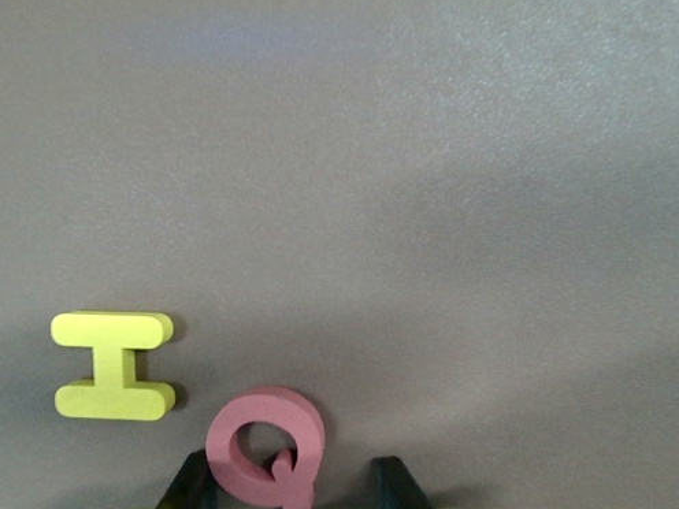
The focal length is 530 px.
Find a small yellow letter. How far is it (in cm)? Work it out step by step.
Location: (117, 396)
Edge pixels: (112, 312), (112, 418)
Apparent size = 418 - 312 = 106 px
Actual size: about 2.9 cm
Distance from the camera = focal length * actual size / apparent size = 530 * 2.9 / 106 = 14.5 cm
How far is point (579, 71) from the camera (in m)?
0.13
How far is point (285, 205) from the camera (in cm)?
14.2
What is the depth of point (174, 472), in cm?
15.3
